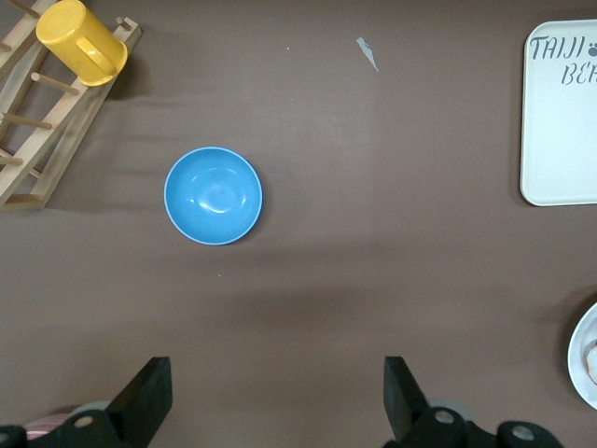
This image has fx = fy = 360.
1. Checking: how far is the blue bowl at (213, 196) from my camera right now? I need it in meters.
About 0.529 meters
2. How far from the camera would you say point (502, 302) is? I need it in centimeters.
About 57.2 centimeters
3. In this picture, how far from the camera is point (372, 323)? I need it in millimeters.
About 572 millimeters
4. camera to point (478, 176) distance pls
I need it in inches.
About 21.5 inches
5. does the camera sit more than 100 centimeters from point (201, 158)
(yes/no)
No
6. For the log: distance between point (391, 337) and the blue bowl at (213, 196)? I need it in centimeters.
About 35.4 centimeters
